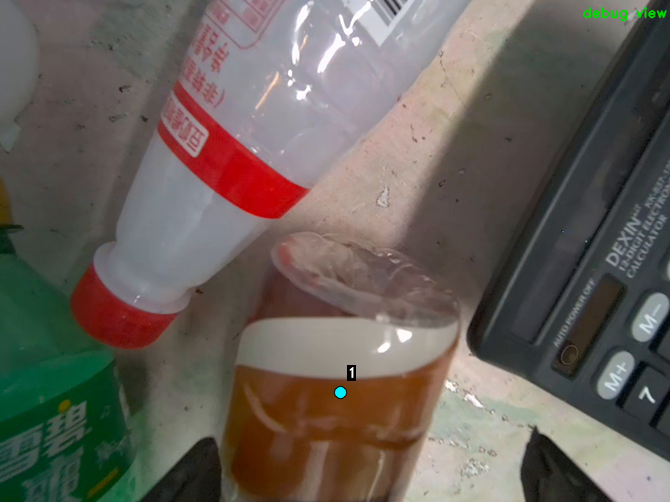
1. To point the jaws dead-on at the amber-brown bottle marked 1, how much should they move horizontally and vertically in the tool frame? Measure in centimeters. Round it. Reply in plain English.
Shift it 1 centimetre to the left and 2 centimetres up.
